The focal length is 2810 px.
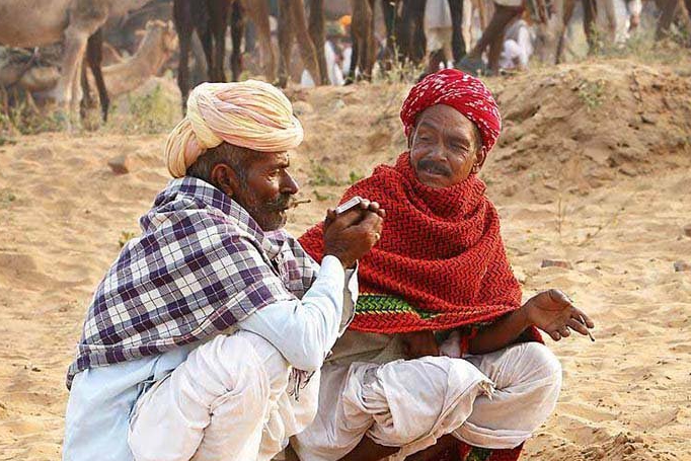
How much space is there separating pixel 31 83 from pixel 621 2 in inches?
354

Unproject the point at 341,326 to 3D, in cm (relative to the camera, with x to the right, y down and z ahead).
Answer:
(-1, 22, 651)

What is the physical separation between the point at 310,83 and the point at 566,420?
75.0 ft

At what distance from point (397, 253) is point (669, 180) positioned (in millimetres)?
8768

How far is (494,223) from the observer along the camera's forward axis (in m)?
7.47

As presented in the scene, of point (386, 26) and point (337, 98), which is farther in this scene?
point (386, 26)

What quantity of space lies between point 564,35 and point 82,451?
1621 centimetres

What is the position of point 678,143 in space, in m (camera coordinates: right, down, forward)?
(1.91, -0.50, 16.09)

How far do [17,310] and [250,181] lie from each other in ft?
23.0

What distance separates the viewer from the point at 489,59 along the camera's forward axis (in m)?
22.2

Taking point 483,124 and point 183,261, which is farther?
point 483,124

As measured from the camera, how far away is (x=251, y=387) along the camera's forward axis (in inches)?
231

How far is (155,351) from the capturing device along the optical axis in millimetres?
6098

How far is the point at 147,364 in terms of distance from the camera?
20.1 ft

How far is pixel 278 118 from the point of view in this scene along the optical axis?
20.7 ft

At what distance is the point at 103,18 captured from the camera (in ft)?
84.1

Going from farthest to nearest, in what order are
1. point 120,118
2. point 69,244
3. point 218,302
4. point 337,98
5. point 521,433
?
point 120,118 → point 337,98 → point 69,244 → point 521,433 → point 218,302

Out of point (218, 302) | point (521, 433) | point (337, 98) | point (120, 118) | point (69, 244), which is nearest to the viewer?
point (218, 302)

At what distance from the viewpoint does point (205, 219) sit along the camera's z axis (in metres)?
6.00

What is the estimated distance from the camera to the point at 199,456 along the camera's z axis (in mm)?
6008

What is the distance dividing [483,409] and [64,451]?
1.31 meters

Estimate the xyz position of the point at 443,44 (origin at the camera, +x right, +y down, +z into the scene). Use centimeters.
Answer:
(81, -154, 2321)

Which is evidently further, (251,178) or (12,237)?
(12,237)
